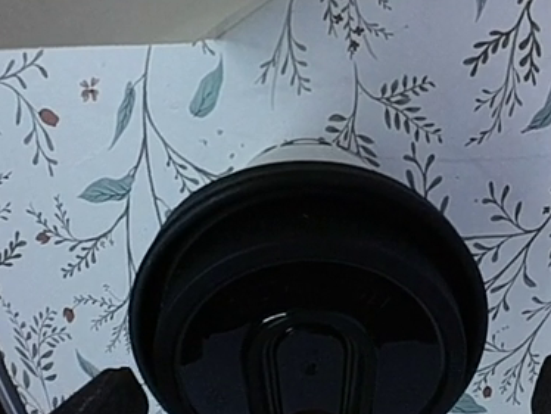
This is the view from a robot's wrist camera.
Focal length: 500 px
Your fingertips get to the black lid seen at 308,310 if you move the hand 5 millimetres left, 17 millimetres up and 9 millimetres forward.
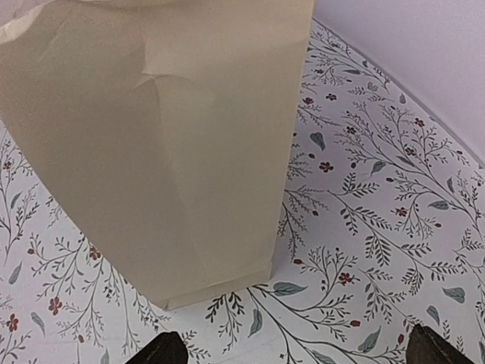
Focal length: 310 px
Your fingertips get to the cream paper bag seen at 146,84 if you move the hand 48 millimetres left, 79 millimetres up and 36 millimetres forward.
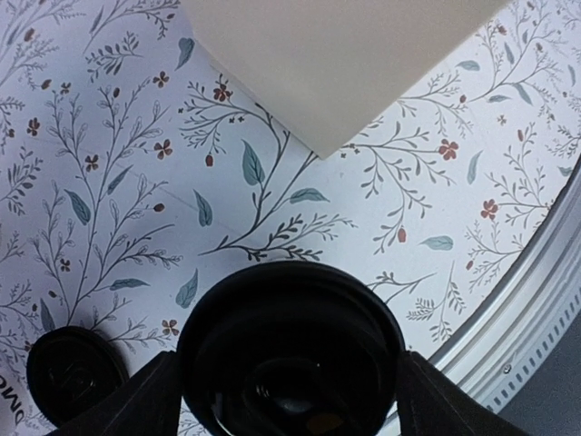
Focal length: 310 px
Your fingertips get to the black lid seen at 73,368 if you move the hand 171 millimetres left, 103 millimetres down and 50 millimetres forward.
